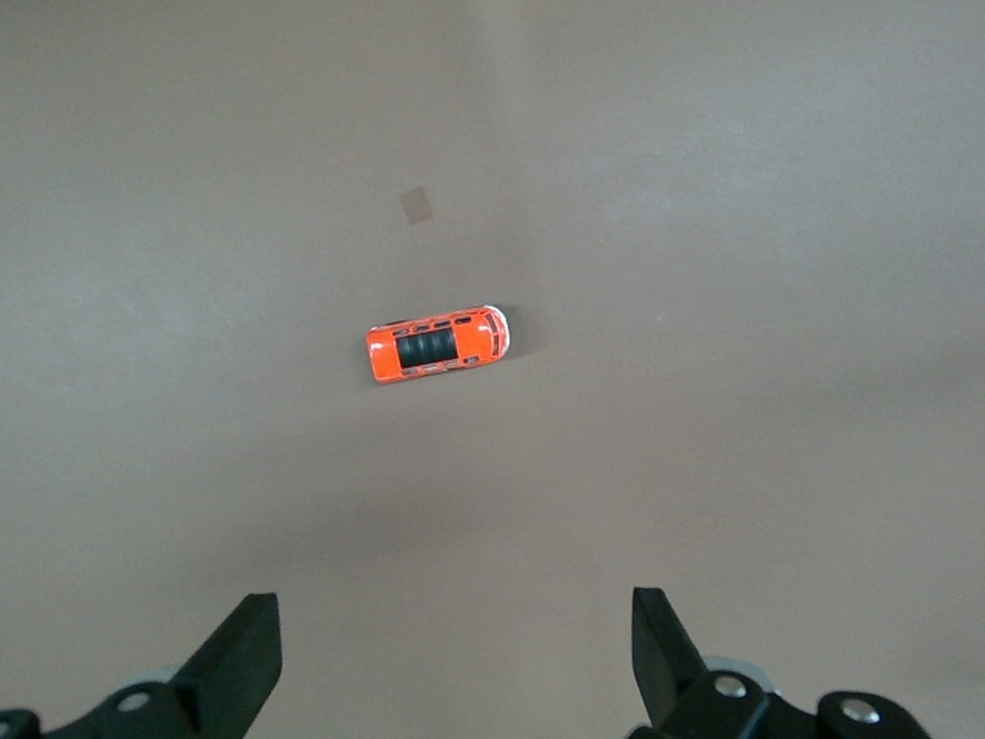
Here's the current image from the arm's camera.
Question: Tell me how wide the bus is. Use inches. Answer in JSON.
Answer: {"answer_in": 1.9}

Question: how long the bus is? Use inches. Answer in JSON.
Answer: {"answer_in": 4.9}

